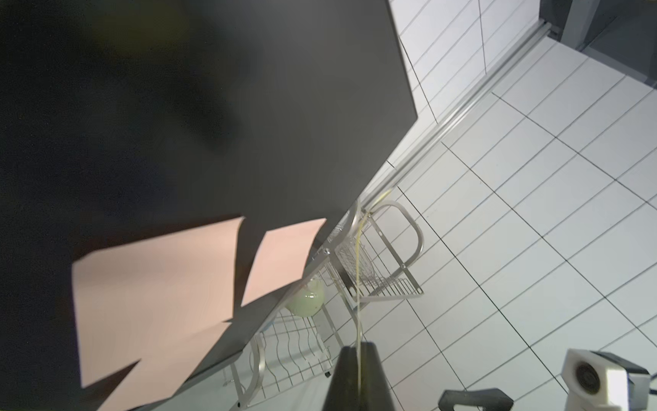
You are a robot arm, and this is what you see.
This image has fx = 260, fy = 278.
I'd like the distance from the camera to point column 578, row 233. 502 millimeters
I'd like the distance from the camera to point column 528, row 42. 592 millimeters
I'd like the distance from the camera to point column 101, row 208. 101 millimeters
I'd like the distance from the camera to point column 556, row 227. 525 millimeters
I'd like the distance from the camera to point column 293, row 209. 202 millimeters
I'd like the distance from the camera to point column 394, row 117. 225 millimeters
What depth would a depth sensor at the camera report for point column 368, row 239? 725 millimeters
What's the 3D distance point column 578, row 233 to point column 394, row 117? 551 millimeters
